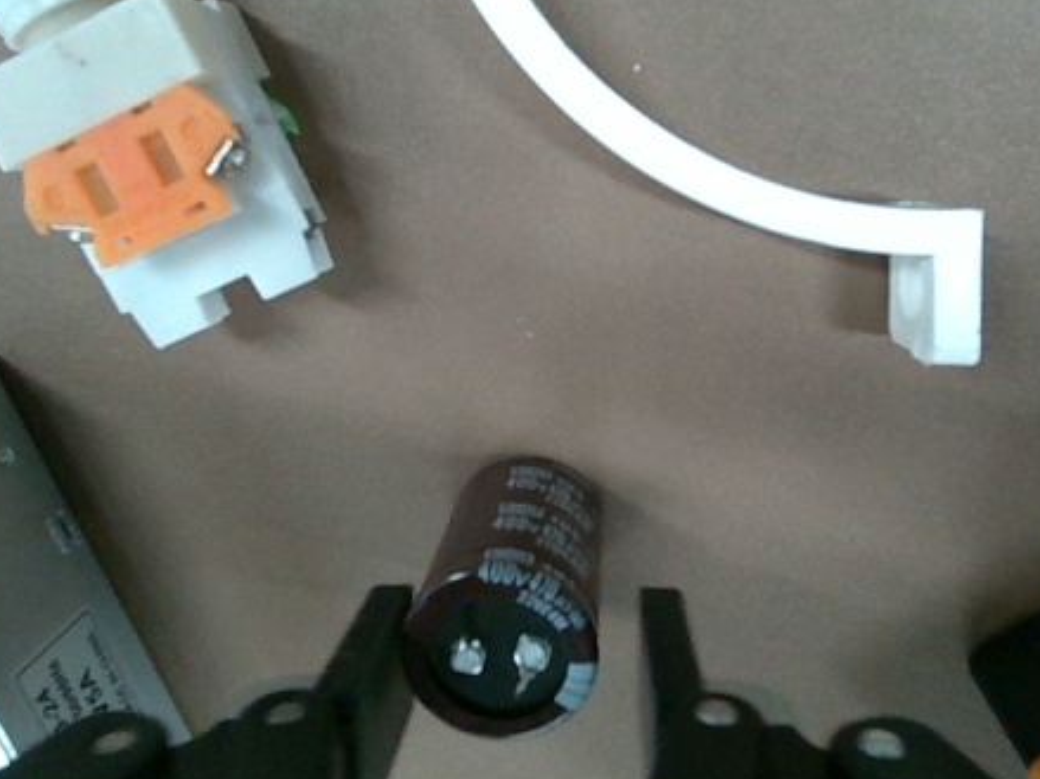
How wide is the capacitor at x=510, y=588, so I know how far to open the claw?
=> 28 millimeters.
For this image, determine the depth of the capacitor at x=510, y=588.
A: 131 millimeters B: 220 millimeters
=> A
